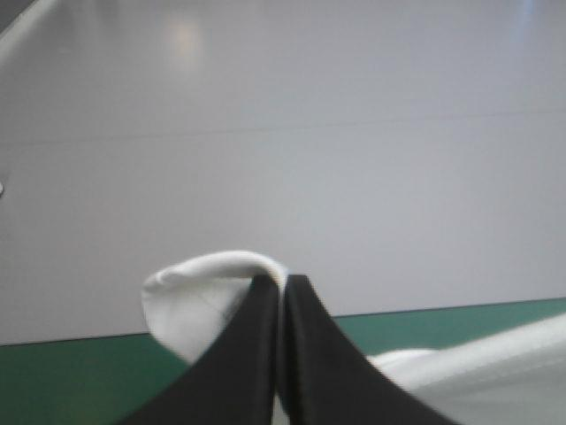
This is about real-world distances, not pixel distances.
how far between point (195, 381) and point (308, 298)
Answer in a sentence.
The straight-line distance between point (195, 381) and point (308, 298) is 1.5 inches.
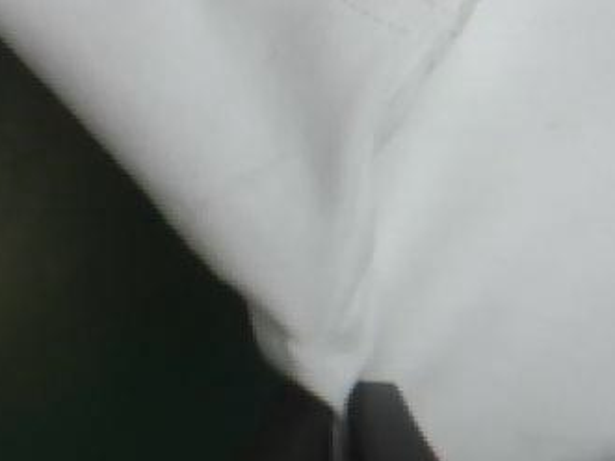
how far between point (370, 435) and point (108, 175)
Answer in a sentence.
The straight-line distance between point (370, 435) and point (108, 175) is 4.2 inches.
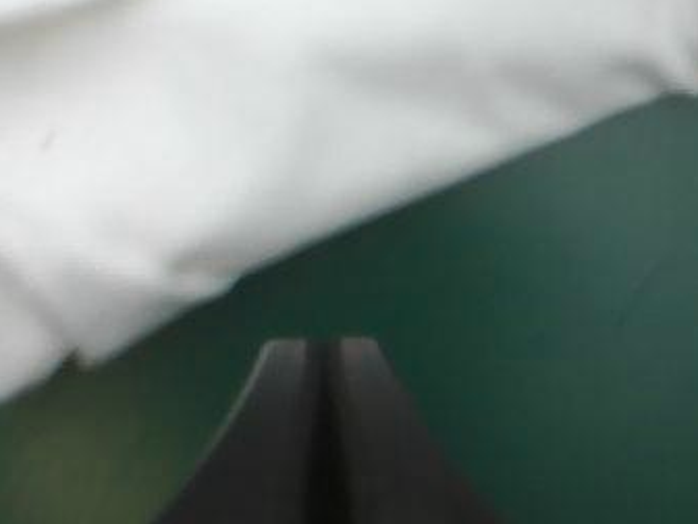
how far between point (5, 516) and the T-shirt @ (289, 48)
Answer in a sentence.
The straight-line distance between point (5, 516) and the T-shirt @ (289, 48) is 6.1 inches.
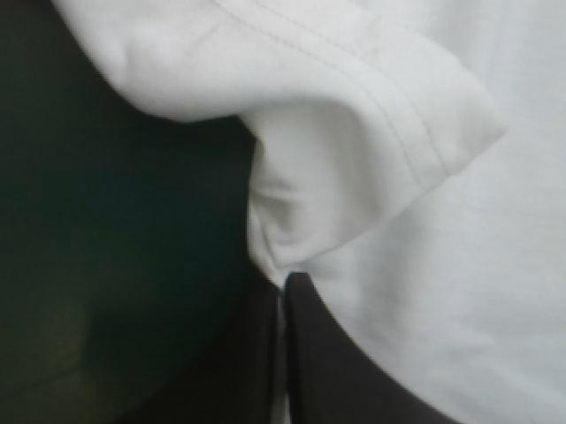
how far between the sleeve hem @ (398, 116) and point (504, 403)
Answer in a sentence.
The straight-line distance between the sleeve hem @ (398, 116) and point (504, 403) is 3.3 inches.
